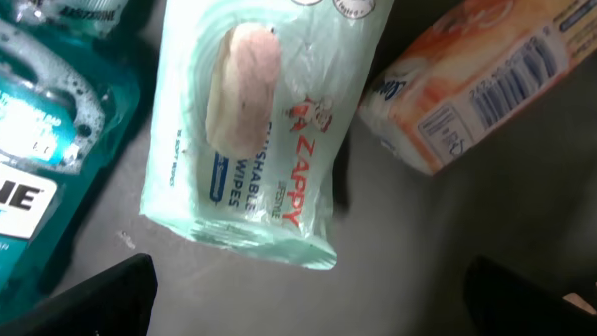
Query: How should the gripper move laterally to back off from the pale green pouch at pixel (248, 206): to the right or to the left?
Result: right
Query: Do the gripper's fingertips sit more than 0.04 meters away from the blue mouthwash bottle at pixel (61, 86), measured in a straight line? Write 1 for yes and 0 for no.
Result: 1
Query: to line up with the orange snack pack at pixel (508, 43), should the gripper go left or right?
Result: right
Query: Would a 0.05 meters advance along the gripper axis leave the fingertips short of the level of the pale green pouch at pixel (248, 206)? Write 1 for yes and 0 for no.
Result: 0
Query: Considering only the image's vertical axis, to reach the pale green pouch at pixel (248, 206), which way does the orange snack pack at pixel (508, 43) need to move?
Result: down
